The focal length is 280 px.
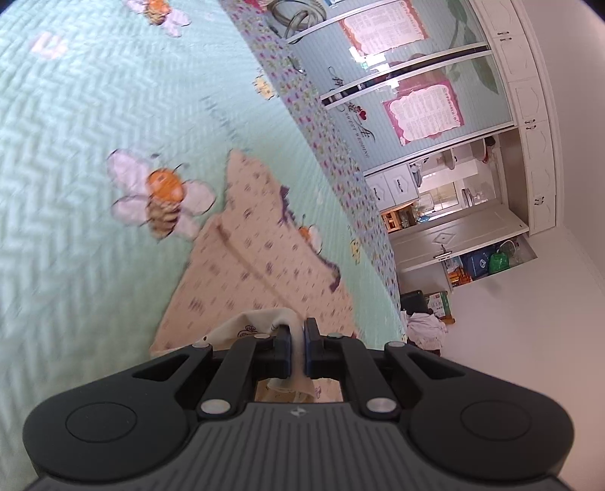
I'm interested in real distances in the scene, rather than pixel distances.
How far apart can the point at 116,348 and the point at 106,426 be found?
172mm

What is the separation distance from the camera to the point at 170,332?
22.8cm

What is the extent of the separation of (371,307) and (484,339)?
184.6cm

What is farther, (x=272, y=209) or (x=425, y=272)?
(x=425, y=272)

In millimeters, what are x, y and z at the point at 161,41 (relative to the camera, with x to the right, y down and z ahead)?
(-219, -345, 312)

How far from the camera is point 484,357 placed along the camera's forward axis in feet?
6.063

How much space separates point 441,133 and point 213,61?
2.240 metres

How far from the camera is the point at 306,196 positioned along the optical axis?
664mm

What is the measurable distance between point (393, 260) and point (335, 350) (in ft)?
5.211

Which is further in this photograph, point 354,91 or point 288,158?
point 354,91

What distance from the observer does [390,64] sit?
1.800 m

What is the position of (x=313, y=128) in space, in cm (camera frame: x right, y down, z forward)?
(6.0, -48.1, 98.1)

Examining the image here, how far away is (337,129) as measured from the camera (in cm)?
140.3

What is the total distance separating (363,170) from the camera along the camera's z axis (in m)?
2.409

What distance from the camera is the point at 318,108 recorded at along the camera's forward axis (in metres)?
1.195

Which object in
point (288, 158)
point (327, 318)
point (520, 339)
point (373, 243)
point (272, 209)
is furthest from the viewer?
point (520, 339)

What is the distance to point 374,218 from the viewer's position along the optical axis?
1438 millimetres

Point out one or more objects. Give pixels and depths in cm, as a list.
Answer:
- mint-green quilt (76,113): 18.2 cm
- wardrobe (397,76): 184.2 cm
- big stitched bee (165,198): 27.7 cm
- cream garment (261,264): 39.3 cm
